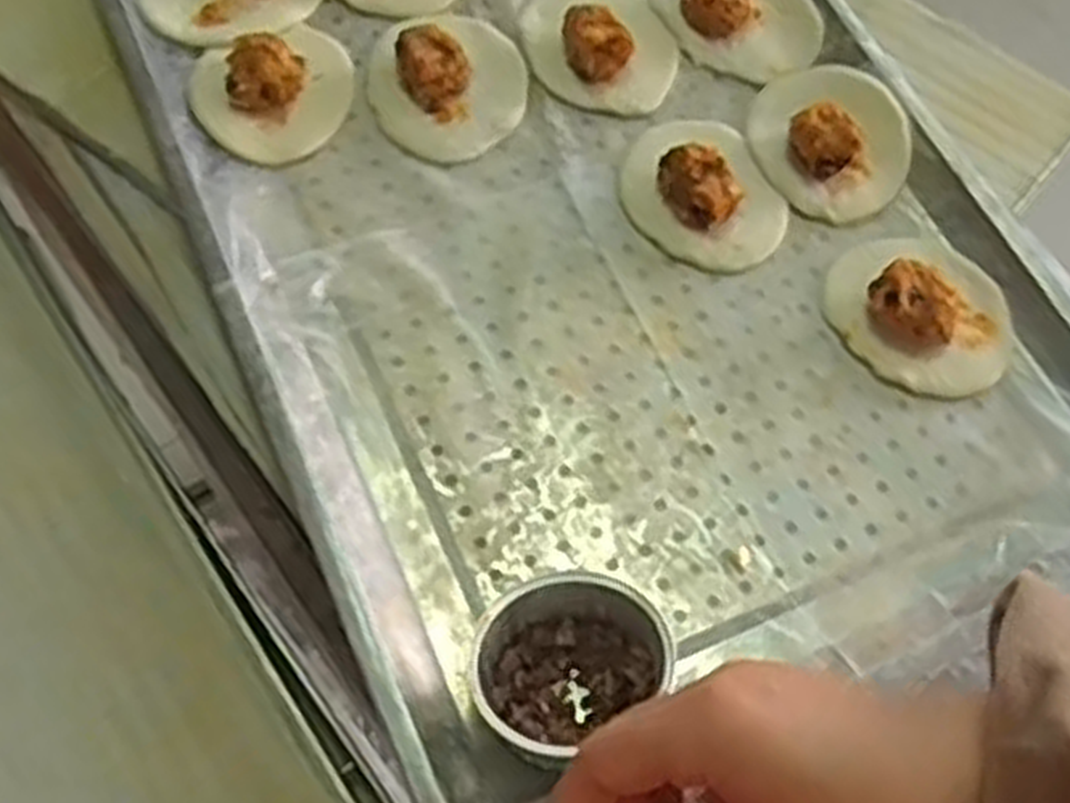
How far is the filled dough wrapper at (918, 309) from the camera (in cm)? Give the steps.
Edge pixels: (824, 317), (1010, 317)
Real size ≈ 9.4 cm
Size in pixels = 1010 - 824 = 186 px
Focal length ≈ 1220 px
Distance = focal length × real size / size in pixels = 1220 × 9.4 / 186 = 61.7 cm
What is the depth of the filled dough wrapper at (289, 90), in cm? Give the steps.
Edge pixels: (187, 95), (354, 95)
Real size ≈ 9.0 cm
Size in pixels = 354 - 187 = 167 px
Distance = focal length × real size / size in pixels = 1220 × 9.0 / 167 = 65.7 cm
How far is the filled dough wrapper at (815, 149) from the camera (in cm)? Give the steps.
Edge pixels: (748, 145), (912, 145)
Real size ≈ 8.9 cm
Size in pixels = 912 - 748 = 164 px
Distance = focal length × real size / size in pixels = 1220 × 8.9 / 164 = 66.2 cm
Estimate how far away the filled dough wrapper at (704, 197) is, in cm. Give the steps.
Edge pixels: (619, 200), (785, 200)
Real size ≈ 8.8 cm
Size in pixels = 785 - 619 = 166 px
Distance = focal length × real size / size in pixels = 1220 × 8.8 / 166 = 64.7 cm
